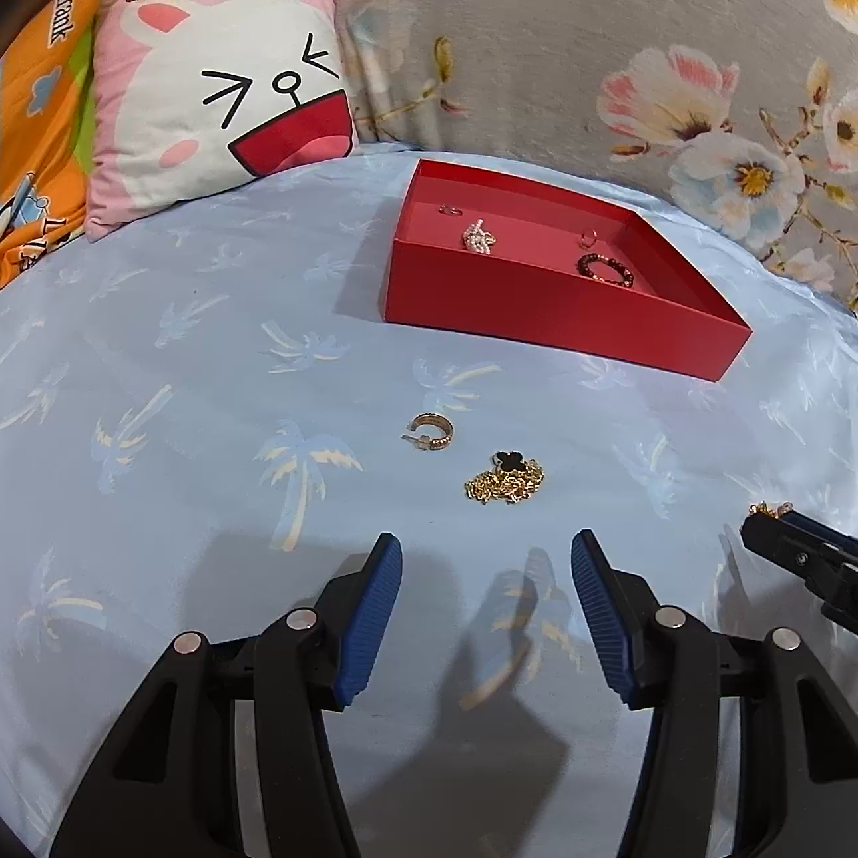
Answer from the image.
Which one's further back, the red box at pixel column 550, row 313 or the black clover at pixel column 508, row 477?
the red box
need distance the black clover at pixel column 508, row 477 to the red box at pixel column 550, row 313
Roughly 0.105 meters in a straight line.
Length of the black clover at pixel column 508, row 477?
My estimate is 0.030 meters.
